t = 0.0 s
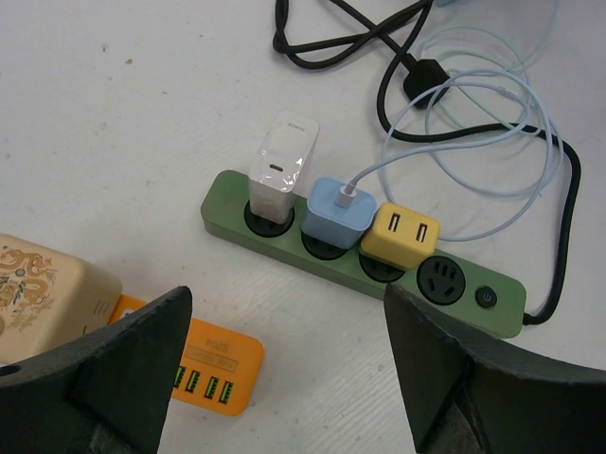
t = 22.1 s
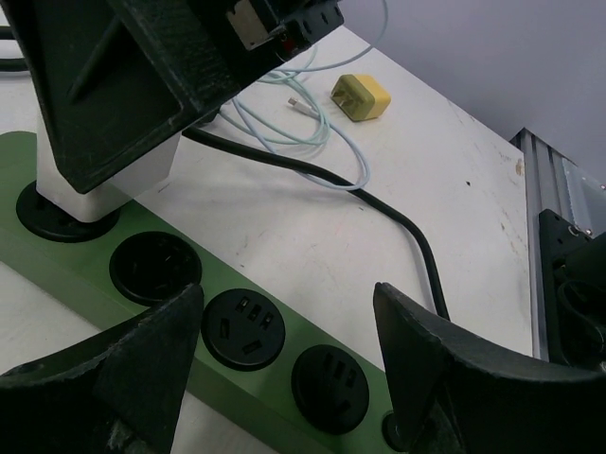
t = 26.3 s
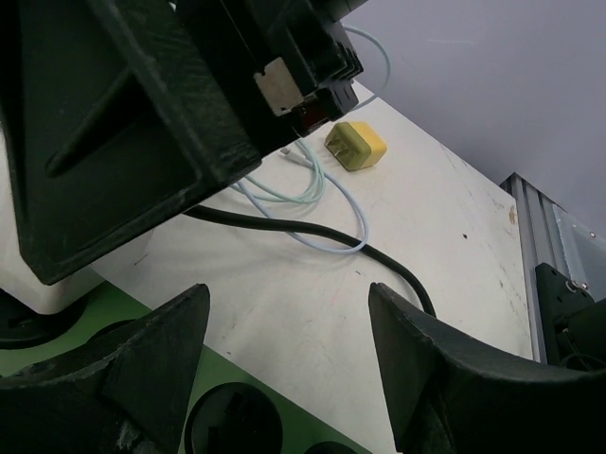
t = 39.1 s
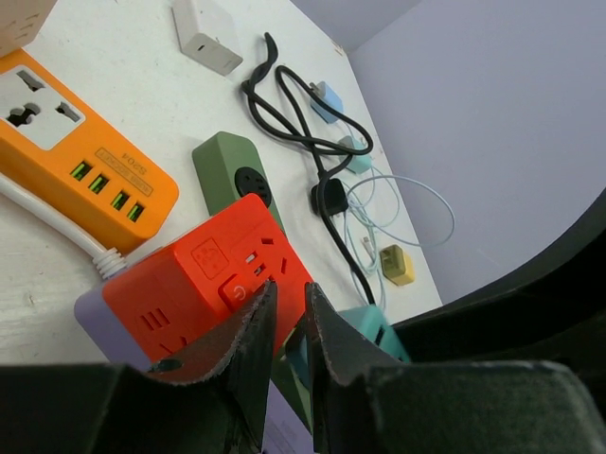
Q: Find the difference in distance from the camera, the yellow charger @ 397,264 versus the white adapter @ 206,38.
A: about 6 inches
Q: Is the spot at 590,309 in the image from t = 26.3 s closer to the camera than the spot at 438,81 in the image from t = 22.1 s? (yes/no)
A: yes
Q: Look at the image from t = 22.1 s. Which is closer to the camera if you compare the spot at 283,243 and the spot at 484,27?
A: the spot at 283,243
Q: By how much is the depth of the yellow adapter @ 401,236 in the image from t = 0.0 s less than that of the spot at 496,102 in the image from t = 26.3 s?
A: 10 inches
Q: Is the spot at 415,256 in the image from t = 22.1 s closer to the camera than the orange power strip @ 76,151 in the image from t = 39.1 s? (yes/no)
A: no
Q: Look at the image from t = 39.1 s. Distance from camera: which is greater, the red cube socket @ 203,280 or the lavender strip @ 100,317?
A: the lavender strip
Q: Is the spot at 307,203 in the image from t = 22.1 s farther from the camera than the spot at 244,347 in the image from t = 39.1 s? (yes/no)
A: yes
